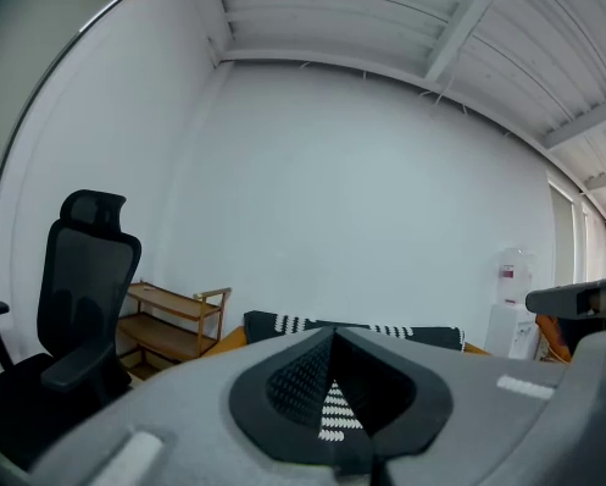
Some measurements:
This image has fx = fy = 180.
### How far from the camera would you say pixel [199, 235] is in cm? Reply in plain English.
The depth is 122.4 cm.

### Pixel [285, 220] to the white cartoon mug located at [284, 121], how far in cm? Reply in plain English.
The camera can't see the white cartoon mug from here.

### Can you tell how far pixel [276, 325] is from the camera in cm? Reply in plain English.
Around 104.7 cm.

### Is the sofa located at [433, 336] out past 62 cm from the camera?
yes

